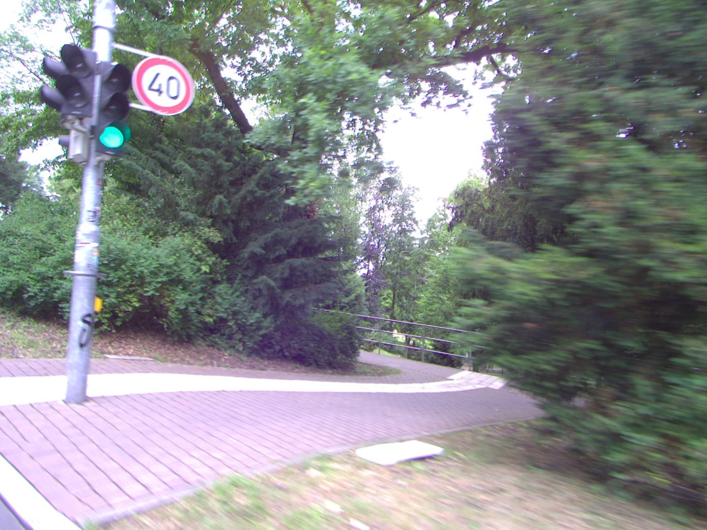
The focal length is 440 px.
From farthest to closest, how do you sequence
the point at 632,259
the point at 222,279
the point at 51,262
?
the point at 222,279 → the point at 51,262 → the point at 632,259

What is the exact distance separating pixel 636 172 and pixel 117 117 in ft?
14.5

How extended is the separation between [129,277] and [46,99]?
3689mm

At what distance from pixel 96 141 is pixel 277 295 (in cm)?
593

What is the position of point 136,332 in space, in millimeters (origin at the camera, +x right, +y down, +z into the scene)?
(-3992, 1201, 7828)

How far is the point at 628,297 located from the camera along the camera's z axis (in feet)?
10.0

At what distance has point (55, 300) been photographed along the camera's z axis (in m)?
7.00

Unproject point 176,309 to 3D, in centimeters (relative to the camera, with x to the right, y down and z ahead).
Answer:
(-320, 78, 775)

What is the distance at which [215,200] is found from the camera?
9259 millimetres

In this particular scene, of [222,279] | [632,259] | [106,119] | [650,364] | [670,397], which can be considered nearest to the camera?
[632,259]

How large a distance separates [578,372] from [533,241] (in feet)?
61.4

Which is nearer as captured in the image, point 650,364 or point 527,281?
point 527,281

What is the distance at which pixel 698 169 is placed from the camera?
9.26 ft

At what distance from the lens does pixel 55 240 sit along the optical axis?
290 inches

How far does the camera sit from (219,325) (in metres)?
8.96

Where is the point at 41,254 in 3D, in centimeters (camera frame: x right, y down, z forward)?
(-540, -18, 735)

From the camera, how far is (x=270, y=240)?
956cm

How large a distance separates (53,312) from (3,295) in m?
0.99

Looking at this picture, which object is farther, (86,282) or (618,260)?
(86,282)

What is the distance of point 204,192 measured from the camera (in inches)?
364

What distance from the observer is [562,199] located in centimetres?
393

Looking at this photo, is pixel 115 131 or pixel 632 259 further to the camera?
pixel 115 131

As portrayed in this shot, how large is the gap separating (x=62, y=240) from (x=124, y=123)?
442 cm
